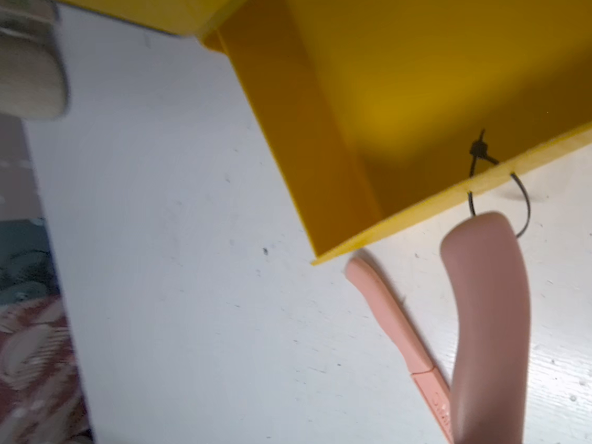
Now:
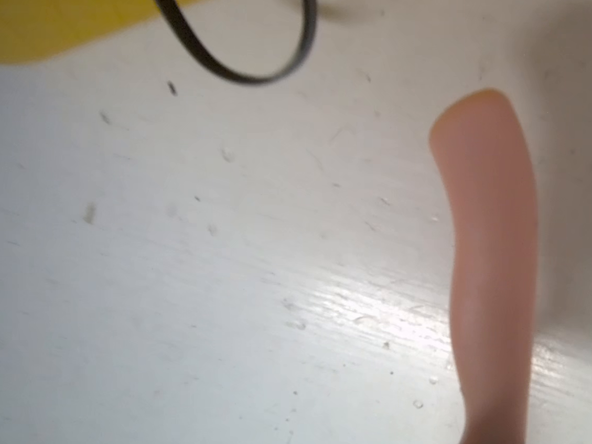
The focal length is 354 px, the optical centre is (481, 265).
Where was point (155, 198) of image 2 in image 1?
[435, 291]
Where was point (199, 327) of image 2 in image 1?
[450, 356]
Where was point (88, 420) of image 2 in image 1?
[385, 413]
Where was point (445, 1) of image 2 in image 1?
[577, 190]
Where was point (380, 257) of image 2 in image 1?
[549, 312]
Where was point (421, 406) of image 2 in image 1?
[575, 400]
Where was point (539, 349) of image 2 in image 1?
out of view
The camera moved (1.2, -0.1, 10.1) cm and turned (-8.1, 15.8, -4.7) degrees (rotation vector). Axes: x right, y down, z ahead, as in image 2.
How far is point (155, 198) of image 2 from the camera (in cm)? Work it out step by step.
Match in image 1: (435, 291)
Lens distortion: small
Without the rotation = (435, 291) rotated by (8.1, -15.8, 4.7) degrees = (329, 232)
Disparity in x = 329 - 155 = 174 px
Pixels from centre = 329 - 481 = -152 px
Depth = (focal length * move right - pixels from centre * move ahead) / disparity = (354 * 1.2 - (-152) * 10.1) / 174 = (424.8 - (-1535.2)) / 174 = 1960 / 174 = 11.3 cm
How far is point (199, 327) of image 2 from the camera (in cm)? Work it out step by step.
Match in image 1: (450, 356)
Lens distortion: small, but non-square pixels can throw off triangulation
Estimated depth: about 12.5 cm
